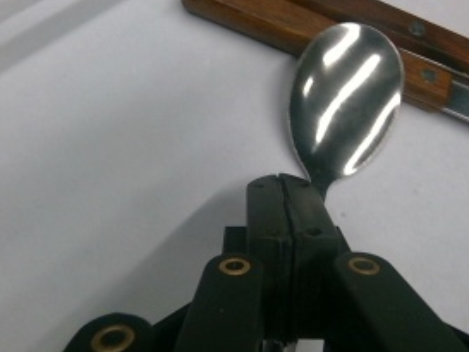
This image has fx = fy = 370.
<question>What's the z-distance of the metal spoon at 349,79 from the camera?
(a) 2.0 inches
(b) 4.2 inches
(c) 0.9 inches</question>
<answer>b</answer>
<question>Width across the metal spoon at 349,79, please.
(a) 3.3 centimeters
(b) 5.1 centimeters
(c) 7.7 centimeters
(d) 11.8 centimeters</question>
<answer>a</answer>
